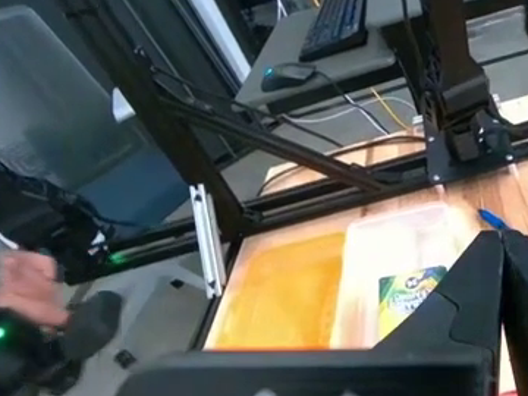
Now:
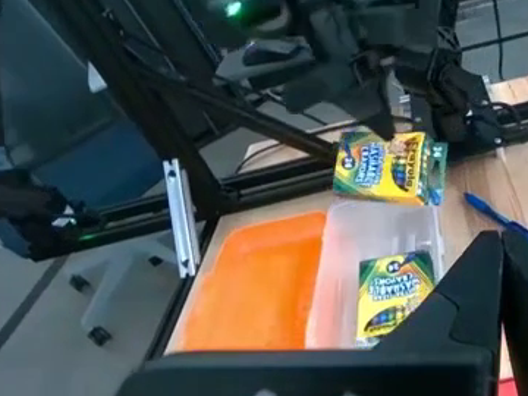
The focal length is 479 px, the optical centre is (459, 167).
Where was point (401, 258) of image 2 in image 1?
[419, 274]
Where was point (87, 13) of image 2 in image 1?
[120, 51]
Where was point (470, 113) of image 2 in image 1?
[482, 131]
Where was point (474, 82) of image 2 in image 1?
[486, 100]
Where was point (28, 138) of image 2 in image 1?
[55, 167]
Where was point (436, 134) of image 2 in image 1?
[449, 152]
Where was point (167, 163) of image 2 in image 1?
[193, 188]
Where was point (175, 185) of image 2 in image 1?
[201, 209]
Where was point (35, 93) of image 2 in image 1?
[63, 123]
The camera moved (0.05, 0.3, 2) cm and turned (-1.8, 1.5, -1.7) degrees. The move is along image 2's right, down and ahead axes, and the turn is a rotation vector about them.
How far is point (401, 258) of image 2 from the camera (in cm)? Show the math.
Match in image 1: (419, 274)
Lens distortion: small
Corrected for the turn = (419, 274) rotated by (1.8, -1.5, 1.7) degrees = (404, 257)
Disparity in x = 404 - 401 = 3 px, too small to triangulate
Depth by eye ~ 52.3 cm
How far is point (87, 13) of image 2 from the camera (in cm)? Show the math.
Match in image 1: (120, 51)
Lens distortion: too large to triangulate
Depth by eye ~ 51.0 cm
